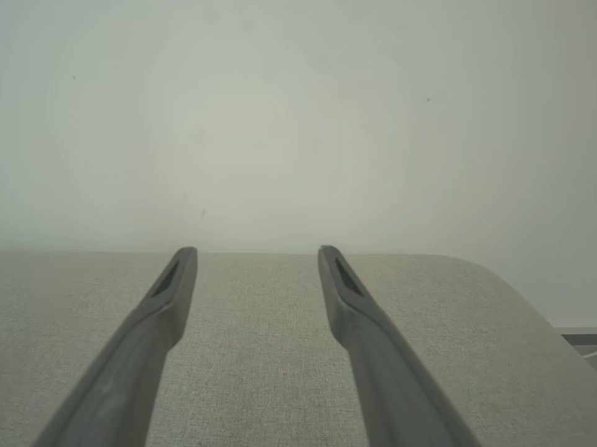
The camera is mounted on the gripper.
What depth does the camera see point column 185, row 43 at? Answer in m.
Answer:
About 0.42 m.
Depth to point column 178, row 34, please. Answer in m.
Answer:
About 0.41 m.
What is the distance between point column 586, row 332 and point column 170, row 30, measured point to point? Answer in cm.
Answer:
About 98 cm.
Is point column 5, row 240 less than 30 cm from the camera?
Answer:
No.
